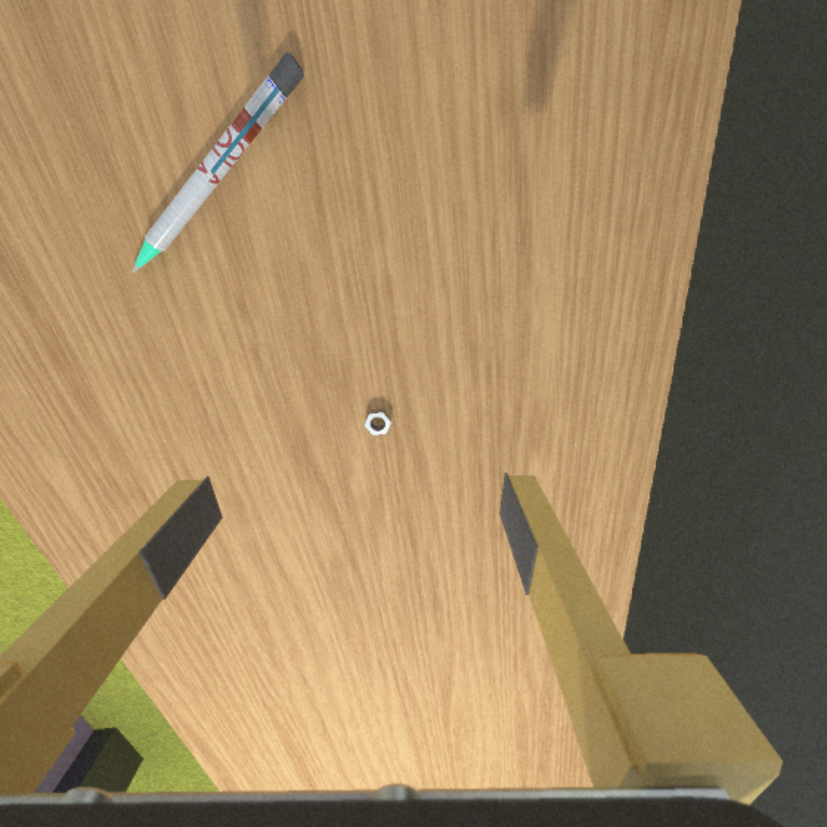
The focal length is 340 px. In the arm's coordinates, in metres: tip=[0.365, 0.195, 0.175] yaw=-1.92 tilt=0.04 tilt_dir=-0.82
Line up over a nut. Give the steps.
Nut: at (374, 427)
Going straight down, the gripper lands at: (381, 382)
Offset right in the picture ≈ -0.006 m
Offset up in the picture ≈ -0.031 m
Picture right, in the arm's axes = (cos(yaw), sin(yaw)) = (cos(-1.92), sin(-1.92)) = (-0.342, -0.940)
Picture up, in the arm's axes = (-sin(yaw), cos(yaw)) = (0.940, -0.342)
Move = offset right * picture right + offset up * picture up = -0.006 * (-0.342, -0.940) + (-0.031) * (0.940, -0.342) = (-0.027, 0.016) m
New position = tip + move = (0.365, 0.195) + (-0.027, 0.016) = (0.338, 0.211) m
Distance to move = sqrt((-0.027)^2 + 0.016^2) = 0.031 m
Lined up to begin with (within 0.02 m)? 0.031 >= 0.02, so no
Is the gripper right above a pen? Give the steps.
Pen: at (222, 157)
Going straight down, the gripper lands at: (381, 382)
Offset right in the picture ≈ -0.073 m
Offset up in the picture ≈ 0.124 m
Picture right, in the arm's axes = (cos(yaw), sin(yaw)) = (cos(-1.92), sin(-1.92)) = (-0.342, -0.940)
Picture up, in the arm's axes = (-sin(yaw), cos(yaw)) = (0.940, -0.342)
Move = offset right * picture right + offset up * picture up = -0.073 * (-0.342, -0.940) + 0.124 * (0.940, -0.342) = (0.142, 0.026) m
New position = tip + move = (0.365, 0.195) + (0.142, 0.026) = (0.507, 0.221) m
Distance to move = sqrt(0.142^2 + 0.026^2) = 0.144 m
Lined up (within 0.02 m)? 0.144 >= 0.02, so no
